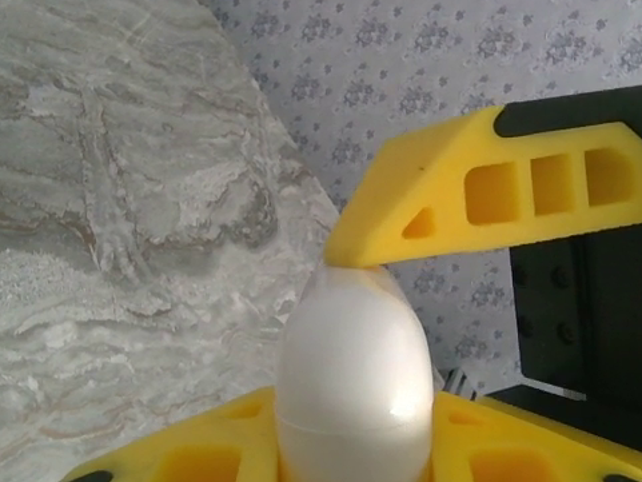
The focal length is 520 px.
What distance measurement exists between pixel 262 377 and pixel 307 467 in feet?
1.358

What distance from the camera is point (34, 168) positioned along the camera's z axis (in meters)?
0.391

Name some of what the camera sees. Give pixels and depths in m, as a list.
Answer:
- case (355, 385): 0.069 m

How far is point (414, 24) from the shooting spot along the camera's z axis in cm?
72.0

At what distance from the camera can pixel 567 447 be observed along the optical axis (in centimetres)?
7.1

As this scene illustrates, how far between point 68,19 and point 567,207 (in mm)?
540

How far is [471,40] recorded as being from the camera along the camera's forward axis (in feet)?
2.282

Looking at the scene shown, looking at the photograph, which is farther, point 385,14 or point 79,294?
point 385,14

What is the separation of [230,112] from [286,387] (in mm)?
617

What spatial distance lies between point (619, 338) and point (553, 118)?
0.184ft

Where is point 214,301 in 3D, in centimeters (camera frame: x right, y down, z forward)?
(-9.4, 5.3, 47.1)

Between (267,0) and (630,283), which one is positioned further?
(267,0)

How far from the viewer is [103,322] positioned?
0.375m

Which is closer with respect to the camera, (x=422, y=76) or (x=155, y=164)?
(x=155, y=164)

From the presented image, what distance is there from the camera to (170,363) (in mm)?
402

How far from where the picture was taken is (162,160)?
0.509 metres

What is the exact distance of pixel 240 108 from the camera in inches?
26.82

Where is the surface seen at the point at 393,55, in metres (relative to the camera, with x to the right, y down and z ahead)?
(0.104, -0.268, 0.743)
